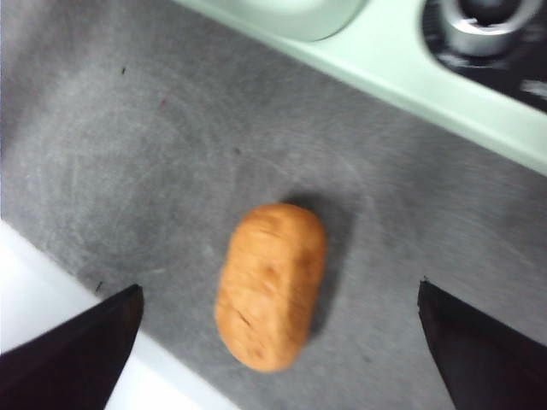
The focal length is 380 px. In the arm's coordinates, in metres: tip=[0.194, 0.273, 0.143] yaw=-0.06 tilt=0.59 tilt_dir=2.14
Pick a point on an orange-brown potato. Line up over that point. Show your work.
Orange-brown potato: at (272, 284)
Spot straight below the gripper: (350, 272)
Error right in the image ≈ -0.029 m
Error up in the image ≈ -0.005 m
Image right, in the arm's axes = (cos(yaw), sin(yaw)) = (cos(-0.06), sin(-0.06)) = (0.998, -0.060)
Image up, in the arm's axes = (-sin(yaw), cos(yaw)) = (0.060, 0.998)
Move = error right * image right + error up * image up = -0.029 * (0.998, -0.060) + (-0.005) * (0.060, 0.998) = (-0.029, -0.003) m
Target = tip + move = (0.194, 0.273) + (-0.029, -0.003) = (0.165, 0.270) m
Length of the move = sqrt((-0.029)^2 + (-0.003)^2) = 0.029 m
Lined up before moving (within 0.02 m)? 0.029 >= 0.02, so no
